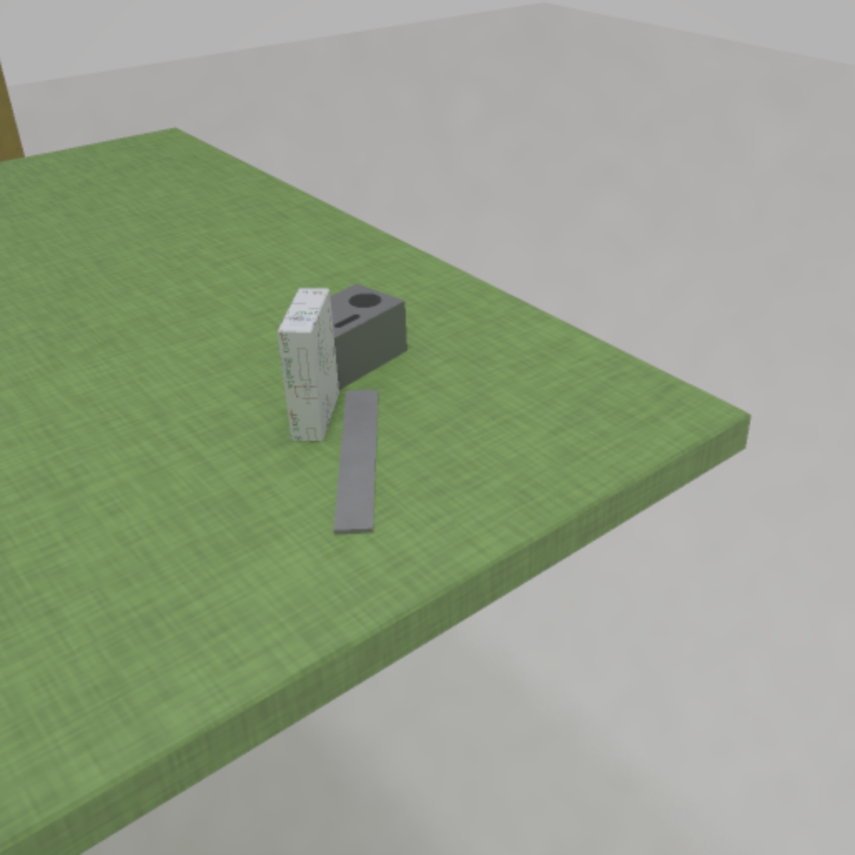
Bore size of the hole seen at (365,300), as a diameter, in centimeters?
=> 2.3
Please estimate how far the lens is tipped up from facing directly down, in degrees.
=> 56
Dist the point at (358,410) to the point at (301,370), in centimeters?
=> 6.3
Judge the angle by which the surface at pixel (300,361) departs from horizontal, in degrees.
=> 90
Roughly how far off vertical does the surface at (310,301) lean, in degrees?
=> 90
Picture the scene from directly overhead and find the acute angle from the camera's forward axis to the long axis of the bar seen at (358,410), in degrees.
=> 0
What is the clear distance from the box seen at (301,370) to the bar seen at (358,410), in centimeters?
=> 0.5
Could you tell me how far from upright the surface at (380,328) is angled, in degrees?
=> 0
